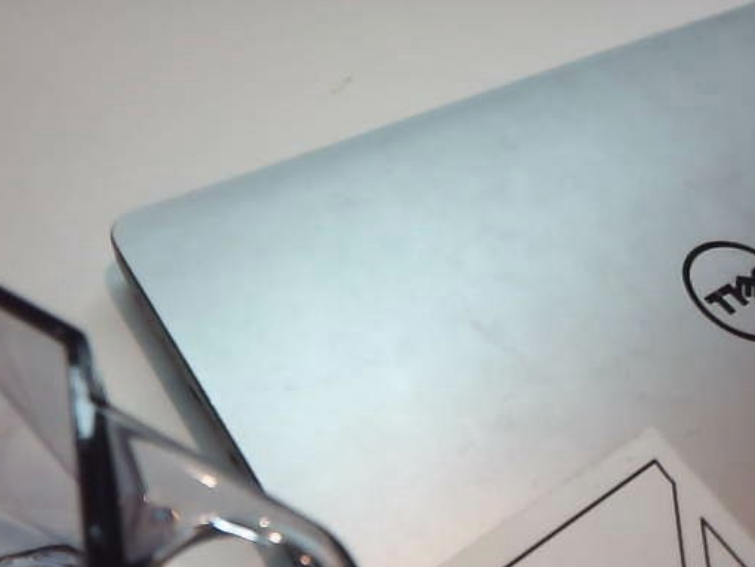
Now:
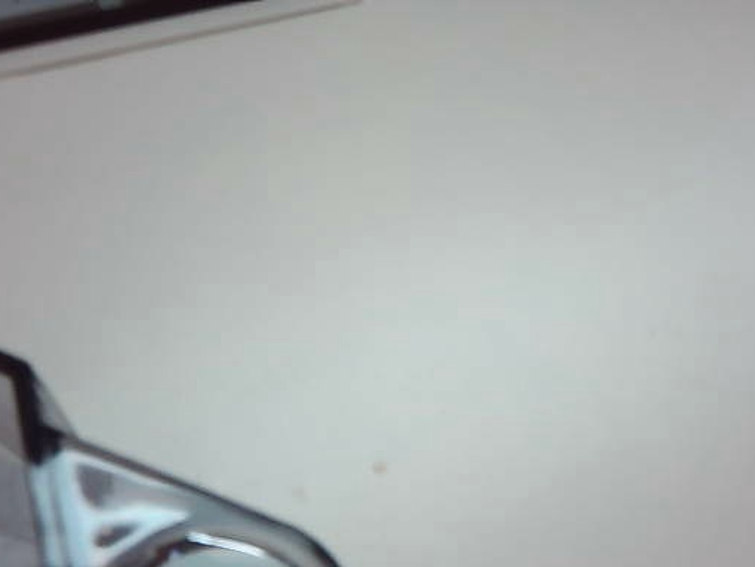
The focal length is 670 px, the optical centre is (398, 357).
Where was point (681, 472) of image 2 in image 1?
out of view
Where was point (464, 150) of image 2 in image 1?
out of view
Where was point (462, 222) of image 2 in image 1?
out of view
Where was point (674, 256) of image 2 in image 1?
out of view
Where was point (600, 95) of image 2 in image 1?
out of view
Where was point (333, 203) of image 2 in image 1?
out of view
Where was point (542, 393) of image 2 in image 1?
out of view
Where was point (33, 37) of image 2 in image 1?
out of view
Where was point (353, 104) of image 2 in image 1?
out of view
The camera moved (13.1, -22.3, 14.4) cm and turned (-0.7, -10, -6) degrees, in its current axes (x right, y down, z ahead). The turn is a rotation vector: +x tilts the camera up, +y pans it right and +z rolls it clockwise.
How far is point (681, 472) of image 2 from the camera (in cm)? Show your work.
Same point in image 1: out of view, so can't triangulate
Depth by eye ~ 18.8 cm
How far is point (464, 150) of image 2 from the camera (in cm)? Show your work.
Same point in image 1: out of view, so can't triangulate
Depth by eye ~ 25.0 cm
